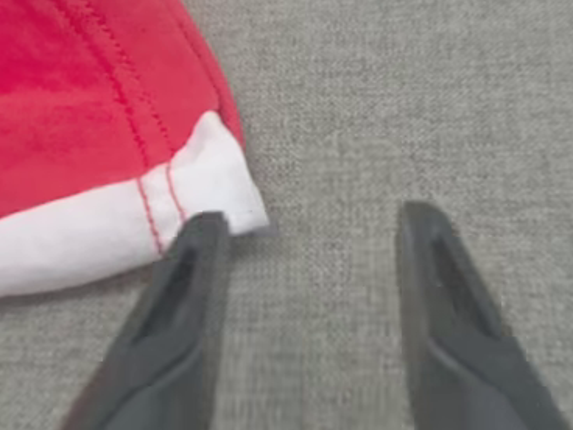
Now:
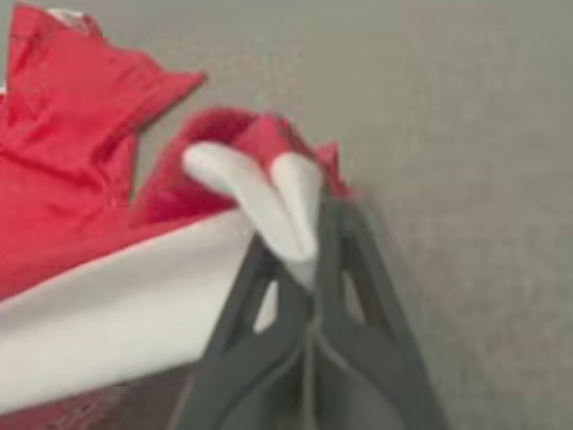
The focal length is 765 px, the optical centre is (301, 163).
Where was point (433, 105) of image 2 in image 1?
out of view
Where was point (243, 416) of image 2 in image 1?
on the gripper
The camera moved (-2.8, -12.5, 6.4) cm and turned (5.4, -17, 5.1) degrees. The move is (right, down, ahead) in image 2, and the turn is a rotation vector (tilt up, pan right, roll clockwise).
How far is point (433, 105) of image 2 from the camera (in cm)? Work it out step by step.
Match in image 1: out of view, so can't triangulate
Depth by eye ≈ 24.8 cm
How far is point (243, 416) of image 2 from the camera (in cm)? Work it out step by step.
Match in image 1: it moves with the camera, so can't triangulate
Depth by eye ≈ 7.2 cm
